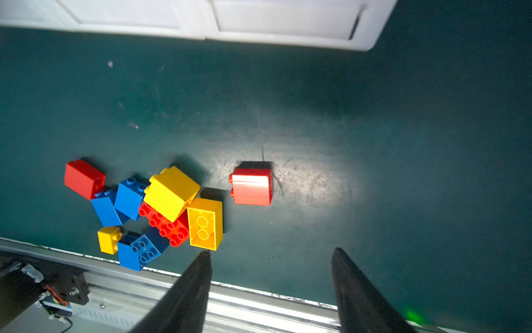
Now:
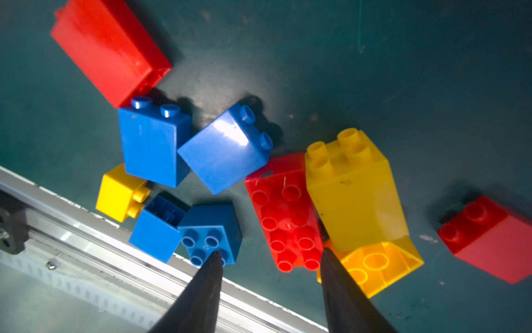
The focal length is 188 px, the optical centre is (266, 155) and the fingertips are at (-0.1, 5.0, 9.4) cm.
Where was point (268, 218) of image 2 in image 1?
[151, 220]
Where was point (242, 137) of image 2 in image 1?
[131, 191]
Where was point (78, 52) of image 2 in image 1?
[71, 185]
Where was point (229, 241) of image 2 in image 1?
[153, 242]
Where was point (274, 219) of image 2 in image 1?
[154, 220]
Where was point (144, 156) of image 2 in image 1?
[106, 215]
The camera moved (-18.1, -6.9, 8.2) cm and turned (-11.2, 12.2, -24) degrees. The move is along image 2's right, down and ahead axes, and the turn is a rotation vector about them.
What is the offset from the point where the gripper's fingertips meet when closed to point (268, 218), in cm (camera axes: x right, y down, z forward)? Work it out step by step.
Same point in image 1: (151, 220)
Lens distortion: small
Without the rotation = (151, 220) rotated by (11.2, -12.2, 24) degrees = (79, 121)
Parallax in x = 79 − 268 = -189 px
Pixels from centre = 79 − 266 = -187 px
Depth = (focal length × move right − pixels from centre × move ahead) / parallax = (188 × (-18.1) − (-187) × 8.2) / (-189) = (-3402.8 − (-1533.4)) / (-189) = -1869.4 / (-189) = 9.9 cm
Right of the camera ≈ 0.1 cm
Down from the camera ≈ 3.1 cm
Offset = (right, down, depth) − fingertips = (0.1, 3.1, 9.9) − (-0.1, 5.0, 9.4) = (0.2, -1.9, 0.5) cm
Would the fingertips close on that exact spot? maybe
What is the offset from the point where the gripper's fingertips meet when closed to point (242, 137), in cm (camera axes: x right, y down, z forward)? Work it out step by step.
Same point in image 1: (131, 191)
Lens distortion: small
Without the rotation = (131, 191) rotated by (11.2, -12.2, 24) degrees = (61, 78)
Parallax in x = 61 − 242 = -181 px
Pixels from centre = 61 − 266 = -205 px
Depth = (focal length × move right − pixels from centre × move ahead) / parallax = (188 × (-18.1) − (-205) × 8.2) / (-181) = (-3402.8 − (-1681)) / (-181) = -1721.8 / (-181) = 9.5 cm
Right of the camera = (x − centre x) × depth / focal length = (242 − 266) × 9.5 / 188 = -1.2 cm
Down from the camera = (y − centre y) × depth / focal length = (137 − 155) × 9.5 / 188 = -0.9 cm
Offset = (right, down, depth) − fingertips = (-1.2, -0.9, 9.5) − (-0.1, 5.0, 9.4) = (-1.1, -5.9, 0.1) cm
Would the fingertips close on that exact spot? no
